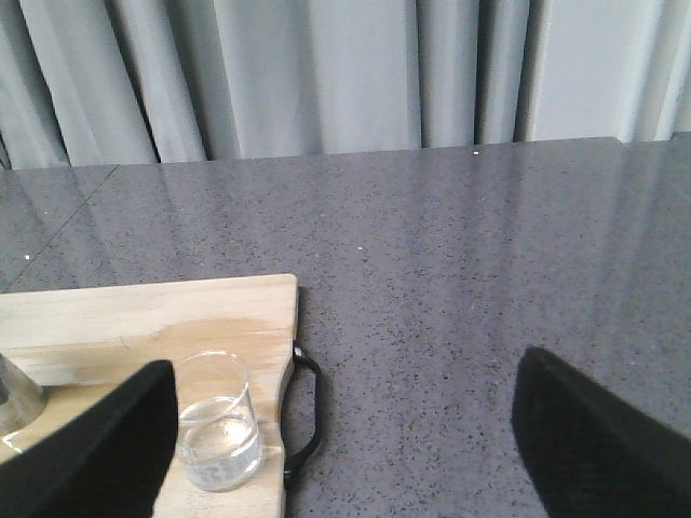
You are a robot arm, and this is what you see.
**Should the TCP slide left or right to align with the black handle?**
Left.

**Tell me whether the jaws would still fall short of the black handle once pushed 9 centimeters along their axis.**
Yes.

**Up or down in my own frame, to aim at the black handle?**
Down.

